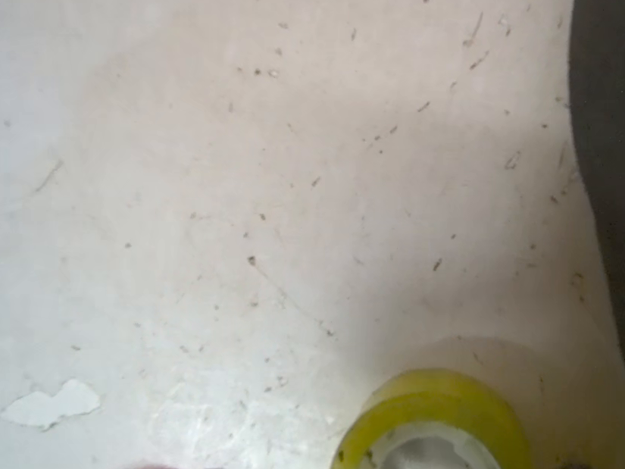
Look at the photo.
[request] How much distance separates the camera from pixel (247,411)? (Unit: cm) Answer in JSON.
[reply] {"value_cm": 14.9}
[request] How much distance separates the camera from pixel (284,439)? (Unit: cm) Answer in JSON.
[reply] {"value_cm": 14.6}
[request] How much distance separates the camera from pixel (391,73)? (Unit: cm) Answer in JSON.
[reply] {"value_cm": 13.2}
